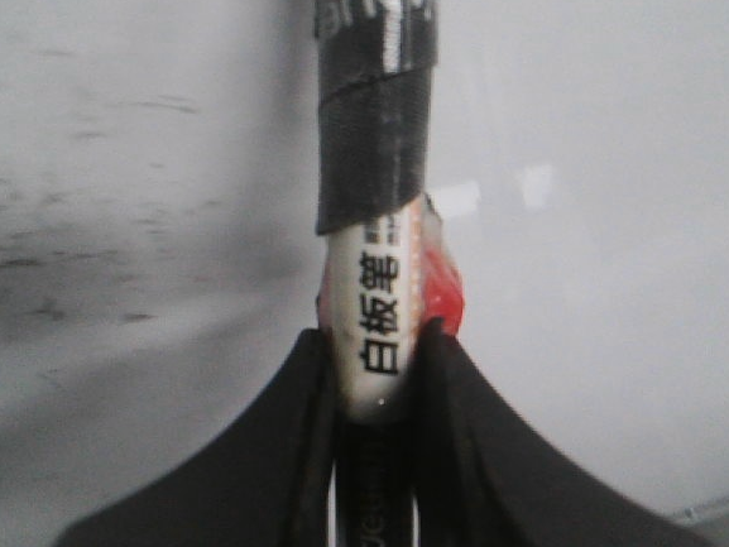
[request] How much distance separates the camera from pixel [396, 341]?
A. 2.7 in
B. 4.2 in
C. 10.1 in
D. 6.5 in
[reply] B
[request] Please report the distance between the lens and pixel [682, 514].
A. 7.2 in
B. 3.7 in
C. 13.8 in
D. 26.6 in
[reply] C
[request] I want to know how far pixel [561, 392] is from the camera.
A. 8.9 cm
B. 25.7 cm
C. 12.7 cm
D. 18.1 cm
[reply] B
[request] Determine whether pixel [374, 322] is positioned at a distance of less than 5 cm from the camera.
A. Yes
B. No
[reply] B
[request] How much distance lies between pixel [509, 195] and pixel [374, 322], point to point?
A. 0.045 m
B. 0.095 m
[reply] B
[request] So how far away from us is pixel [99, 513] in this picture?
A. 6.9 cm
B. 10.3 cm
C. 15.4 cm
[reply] A
